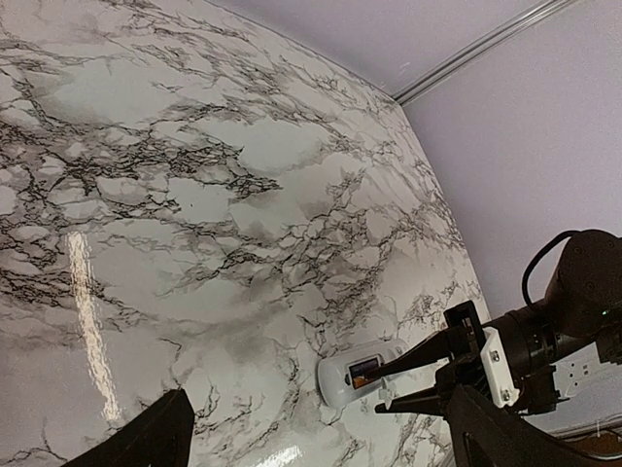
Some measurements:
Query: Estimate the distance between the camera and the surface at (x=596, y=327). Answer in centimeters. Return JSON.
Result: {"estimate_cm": 16.5}
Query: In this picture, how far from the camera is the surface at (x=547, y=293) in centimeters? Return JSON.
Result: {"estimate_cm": 20.4}
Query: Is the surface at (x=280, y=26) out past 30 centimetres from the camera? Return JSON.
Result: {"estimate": true}
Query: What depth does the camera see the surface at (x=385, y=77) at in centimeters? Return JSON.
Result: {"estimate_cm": 75.1}
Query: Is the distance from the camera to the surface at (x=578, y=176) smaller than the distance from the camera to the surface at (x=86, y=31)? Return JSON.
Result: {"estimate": false}
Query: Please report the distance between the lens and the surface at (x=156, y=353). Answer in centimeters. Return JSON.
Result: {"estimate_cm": 18.4}
